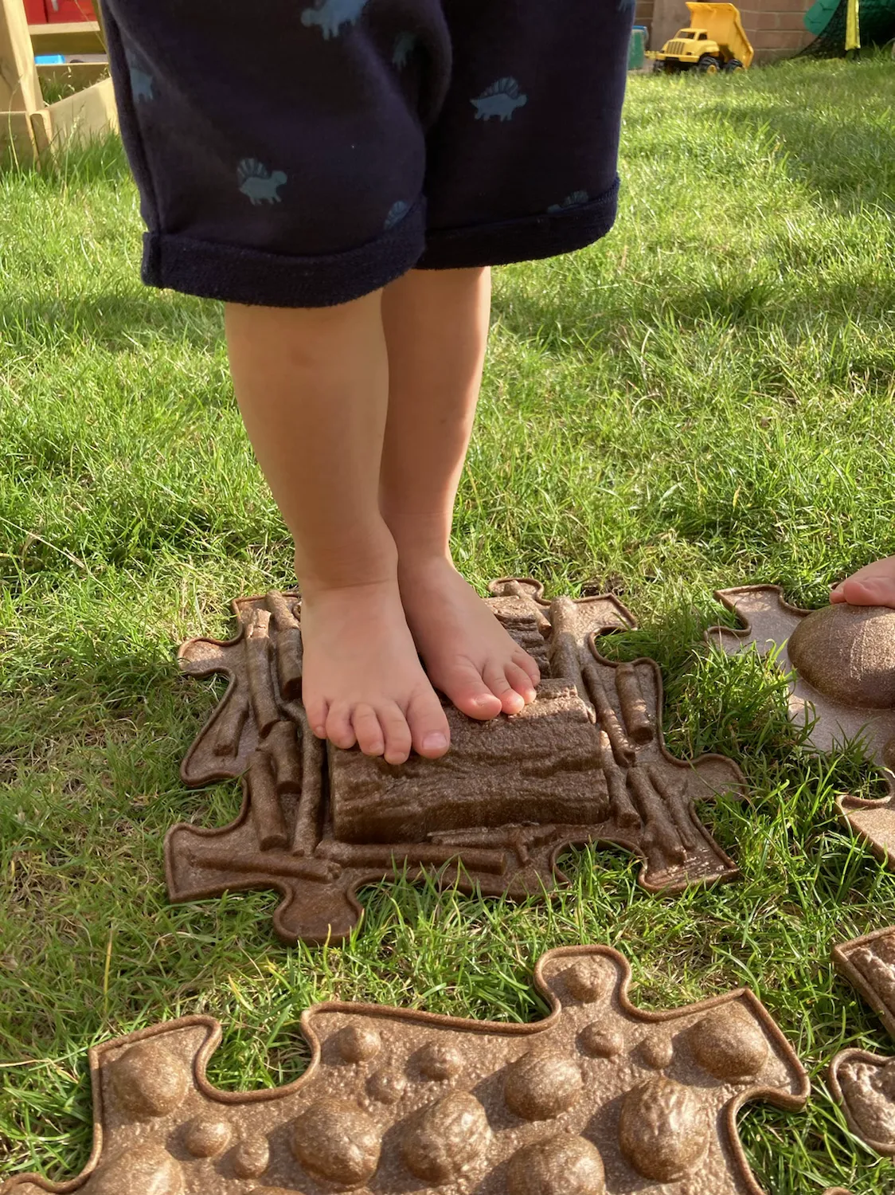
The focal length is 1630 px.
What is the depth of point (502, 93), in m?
0.749
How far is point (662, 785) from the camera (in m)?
0.836
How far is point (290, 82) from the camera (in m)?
0.672
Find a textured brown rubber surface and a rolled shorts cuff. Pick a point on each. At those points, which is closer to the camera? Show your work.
Textured brown rubber surface: at (452, 795), depth ≈ 80.4 cm
Rolled shorts cuff: at (283, 269), depth ≈ 69.5 cm
Comparison: 69.5 < 80.4
Closer: rolled shorts cuff
